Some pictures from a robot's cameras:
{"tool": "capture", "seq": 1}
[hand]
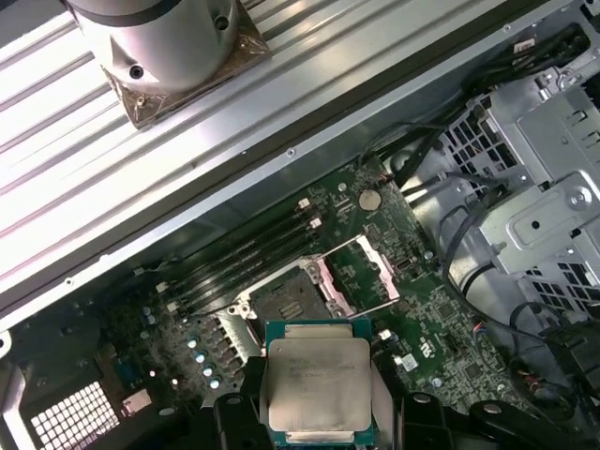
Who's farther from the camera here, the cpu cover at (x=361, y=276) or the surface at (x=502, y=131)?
cpu cover at (x=361, y=276)
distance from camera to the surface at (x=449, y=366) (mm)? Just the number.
334
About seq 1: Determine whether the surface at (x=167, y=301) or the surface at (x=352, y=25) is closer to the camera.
surface at (x=167, y=301)
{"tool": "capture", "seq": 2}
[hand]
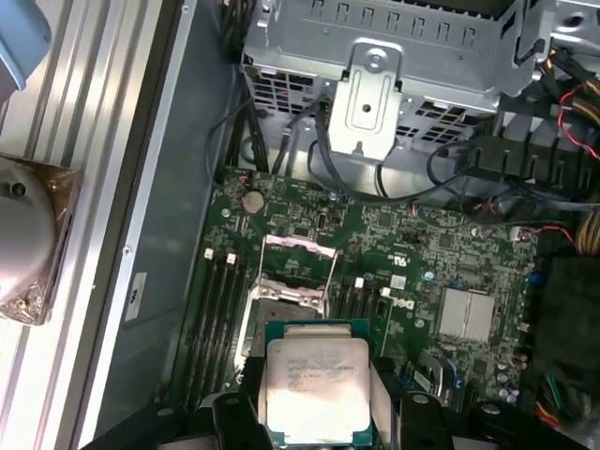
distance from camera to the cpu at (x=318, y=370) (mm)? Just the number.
154
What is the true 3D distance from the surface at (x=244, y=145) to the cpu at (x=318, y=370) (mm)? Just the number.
263
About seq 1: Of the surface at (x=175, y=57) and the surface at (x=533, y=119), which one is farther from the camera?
surface at (x=175, y=57)
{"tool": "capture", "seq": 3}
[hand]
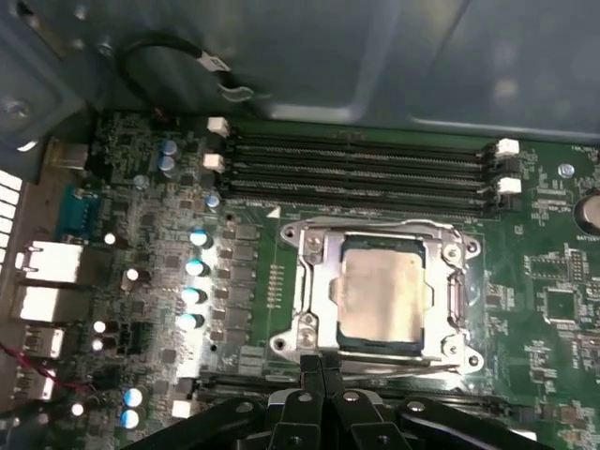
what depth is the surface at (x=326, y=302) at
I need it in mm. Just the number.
179
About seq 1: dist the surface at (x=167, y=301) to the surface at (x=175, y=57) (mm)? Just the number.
217
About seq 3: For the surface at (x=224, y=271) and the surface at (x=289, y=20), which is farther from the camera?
surface at (x=224, y=271)
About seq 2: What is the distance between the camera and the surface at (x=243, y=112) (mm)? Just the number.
365
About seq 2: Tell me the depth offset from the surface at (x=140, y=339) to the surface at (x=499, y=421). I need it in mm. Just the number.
-155
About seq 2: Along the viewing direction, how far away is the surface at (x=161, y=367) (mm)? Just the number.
321
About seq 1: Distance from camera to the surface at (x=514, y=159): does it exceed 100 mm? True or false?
true
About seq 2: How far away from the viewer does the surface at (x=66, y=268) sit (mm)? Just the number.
371
